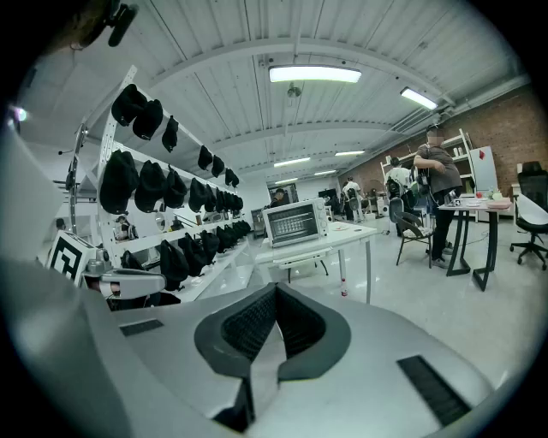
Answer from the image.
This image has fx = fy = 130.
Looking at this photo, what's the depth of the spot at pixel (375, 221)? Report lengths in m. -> about 3.69 m
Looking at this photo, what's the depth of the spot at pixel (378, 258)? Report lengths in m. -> about 1.61 m
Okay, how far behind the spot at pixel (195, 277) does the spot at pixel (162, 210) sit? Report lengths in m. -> about 0.33 m
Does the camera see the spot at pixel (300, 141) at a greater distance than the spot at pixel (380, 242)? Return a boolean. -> true
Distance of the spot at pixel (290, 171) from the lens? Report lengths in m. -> about 4.93 m
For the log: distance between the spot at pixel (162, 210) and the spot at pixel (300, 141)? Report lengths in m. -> about 3.80 m
